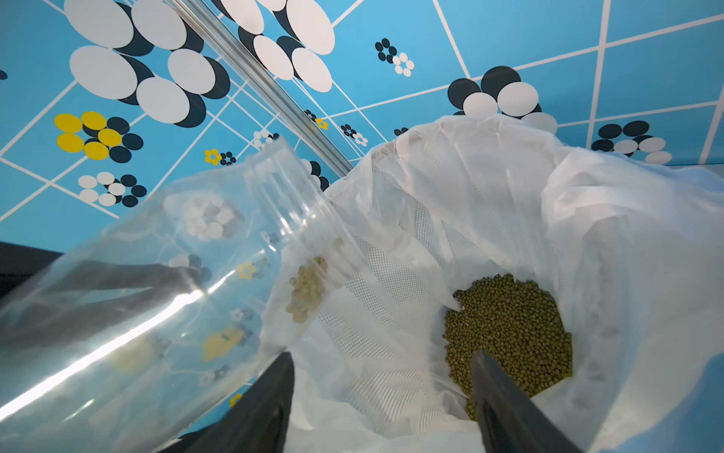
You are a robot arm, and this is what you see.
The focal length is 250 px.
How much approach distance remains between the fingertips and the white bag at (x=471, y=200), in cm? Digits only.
15.8

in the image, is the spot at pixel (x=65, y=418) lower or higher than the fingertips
lower

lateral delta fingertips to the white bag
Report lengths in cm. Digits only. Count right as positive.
8.7

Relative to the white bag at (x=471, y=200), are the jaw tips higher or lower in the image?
lower

